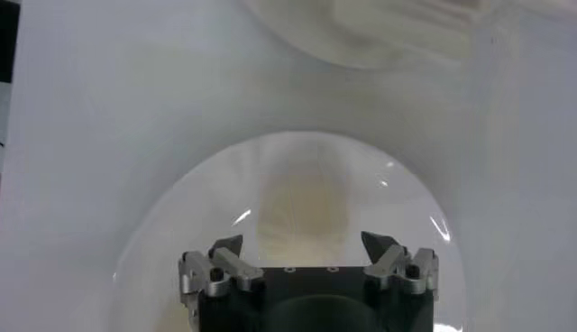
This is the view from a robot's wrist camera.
the spot at (422, 34) range from camera - 302 millimeters
3D dist the blurred baozi at (303, 203) to the spot at (531, 216) - 271 millimeters
closest between the spot at (531, 216) and the spot at (163, 293) - The spot at (163, 293)
the spot at (41, 210) camera depth - 226 millimeters
the spot at (348, 62) depth (from camera) - 282 millimeters
the blurred baozi at (303, 203) distance to camera - 263 millimeters
